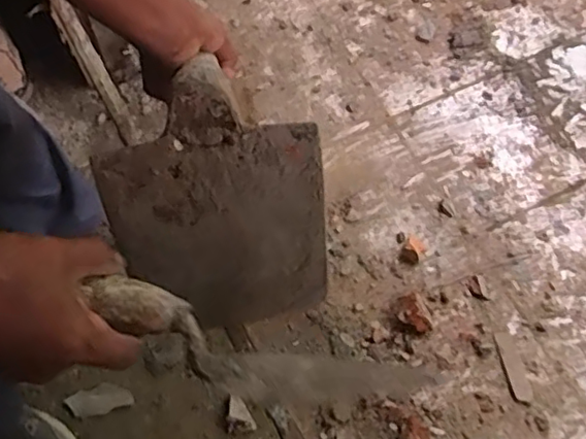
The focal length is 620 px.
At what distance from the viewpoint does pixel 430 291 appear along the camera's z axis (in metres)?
1.086

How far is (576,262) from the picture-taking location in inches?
44.07

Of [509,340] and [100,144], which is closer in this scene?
[509,340]

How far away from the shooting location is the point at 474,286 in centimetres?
109.0

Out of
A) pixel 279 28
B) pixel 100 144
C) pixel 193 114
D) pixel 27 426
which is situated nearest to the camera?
pixel 193 114

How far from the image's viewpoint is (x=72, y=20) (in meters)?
0.736

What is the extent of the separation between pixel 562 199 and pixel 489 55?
13.97 inches

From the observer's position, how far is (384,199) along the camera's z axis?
1.157m

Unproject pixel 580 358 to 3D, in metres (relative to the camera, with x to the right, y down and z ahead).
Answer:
(0.490, 0.237, 1.043)

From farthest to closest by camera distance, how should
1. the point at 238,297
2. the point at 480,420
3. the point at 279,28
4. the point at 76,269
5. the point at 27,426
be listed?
the point at 279,28, the point at 480,420, the point at 27,426, the point at 238,297, the point at 76,269

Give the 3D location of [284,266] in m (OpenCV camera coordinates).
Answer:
(-0.007, 0.040, 0.532)

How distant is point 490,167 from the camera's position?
1.197 m

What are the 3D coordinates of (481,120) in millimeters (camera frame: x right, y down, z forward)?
(381, -201, 1241)

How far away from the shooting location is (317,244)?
524mm

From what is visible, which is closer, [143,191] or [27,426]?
[143,191]

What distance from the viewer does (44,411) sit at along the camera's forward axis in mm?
953

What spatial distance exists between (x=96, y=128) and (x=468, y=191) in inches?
28.42

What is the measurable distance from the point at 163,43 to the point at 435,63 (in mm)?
922

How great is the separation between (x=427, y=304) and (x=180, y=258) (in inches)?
26.38

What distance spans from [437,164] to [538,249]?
0.810ft

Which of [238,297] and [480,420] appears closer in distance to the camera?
[238,297]

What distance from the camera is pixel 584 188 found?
117.5 cm

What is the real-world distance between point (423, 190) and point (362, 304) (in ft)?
0.871
